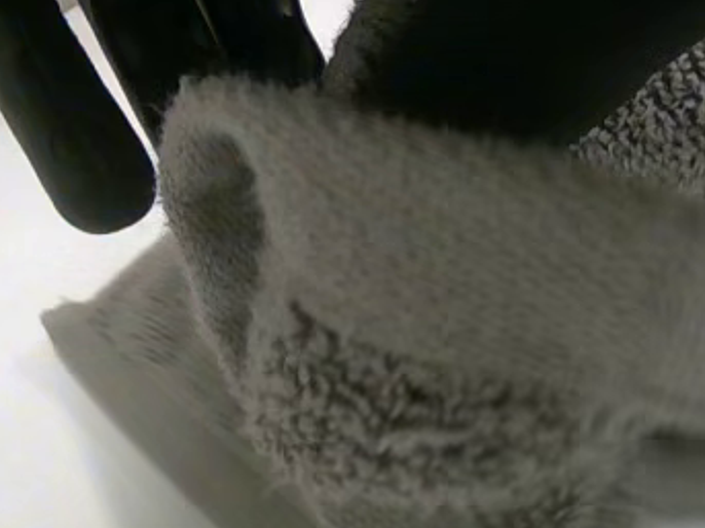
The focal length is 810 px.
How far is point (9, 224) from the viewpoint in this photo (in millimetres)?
460

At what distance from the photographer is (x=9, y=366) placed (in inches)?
14.96

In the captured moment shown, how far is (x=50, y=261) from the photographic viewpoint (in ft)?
1.402

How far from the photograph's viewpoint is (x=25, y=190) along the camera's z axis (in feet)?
1.576

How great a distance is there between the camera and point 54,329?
38.9 centimetres

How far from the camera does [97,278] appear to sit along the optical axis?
408 millimetres

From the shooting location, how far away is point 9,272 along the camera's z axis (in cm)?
43.0
